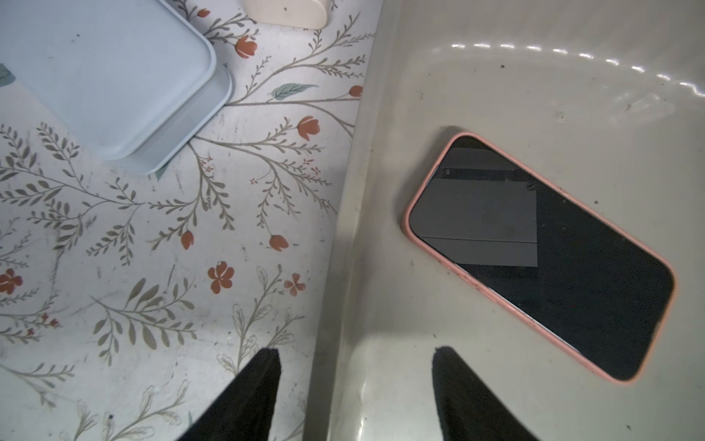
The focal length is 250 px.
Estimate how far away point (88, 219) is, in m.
0.16
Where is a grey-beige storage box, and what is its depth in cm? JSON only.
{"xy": [496, 76], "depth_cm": 16.1}
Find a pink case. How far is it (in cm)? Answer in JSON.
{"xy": [542, 260], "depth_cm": 13.5}
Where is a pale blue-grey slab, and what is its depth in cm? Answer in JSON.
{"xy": [107, 76], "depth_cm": 13.9}
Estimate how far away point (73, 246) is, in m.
0.15
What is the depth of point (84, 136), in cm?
13.5
